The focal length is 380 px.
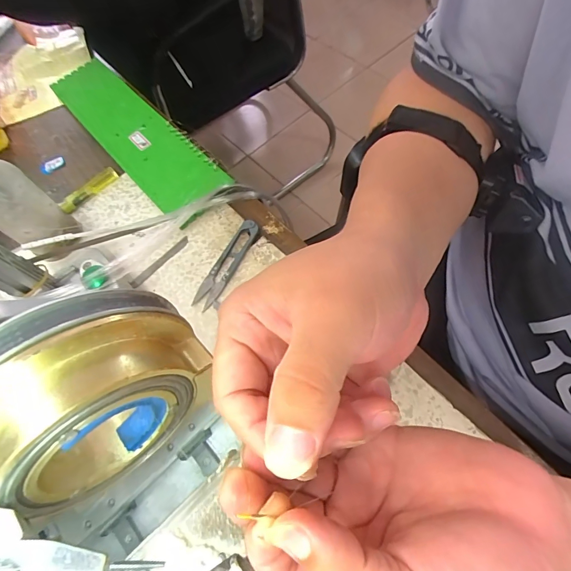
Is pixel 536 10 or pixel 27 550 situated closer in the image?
pixel 27 550

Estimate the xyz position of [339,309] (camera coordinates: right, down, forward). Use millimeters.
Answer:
(20, 9, 136)

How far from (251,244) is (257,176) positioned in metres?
1.005

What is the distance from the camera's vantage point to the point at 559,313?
26.3cm

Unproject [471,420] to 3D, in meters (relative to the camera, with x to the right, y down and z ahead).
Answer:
(0.141, 0.102, 0.285)

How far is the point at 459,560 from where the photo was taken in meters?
0.126

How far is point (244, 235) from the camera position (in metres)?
0.389

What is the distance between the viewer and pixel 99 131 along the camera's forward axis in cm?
47.9

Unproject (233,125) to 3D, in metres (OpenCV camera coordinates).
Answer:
(-0.196, -0.598, 1.413)

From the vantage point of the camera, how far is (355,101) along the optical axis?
142.6 centimetres

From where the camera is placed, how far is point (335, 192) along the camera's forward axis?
1195mm

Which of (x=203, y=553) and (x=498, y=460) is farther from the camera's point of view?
(x=203, y=553)

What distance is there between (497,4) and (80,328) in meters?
0.289

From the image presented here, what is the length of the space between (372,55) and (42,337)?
1672 mm

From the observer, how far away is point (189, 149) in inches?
17.31

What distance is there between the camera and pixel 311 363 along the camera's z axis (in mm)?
129

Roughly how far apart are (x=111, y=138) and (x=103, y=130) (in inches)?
0.77

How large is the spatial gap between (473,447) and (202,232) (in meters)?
0.317

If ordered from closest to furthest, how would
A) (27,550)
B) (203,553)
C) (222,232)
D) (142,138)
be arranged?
(27,550) < (203,553) < (222,232) < (142,138)

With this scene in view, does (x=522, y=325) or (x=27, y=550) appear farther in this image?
(x=522, y=325)

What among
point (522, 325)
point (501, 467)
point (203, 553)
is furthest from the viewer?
point (522, 325)

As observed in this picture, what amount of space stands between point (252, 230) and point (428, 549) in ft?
1.000

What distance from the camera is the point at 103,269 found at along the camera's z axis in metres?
0.331
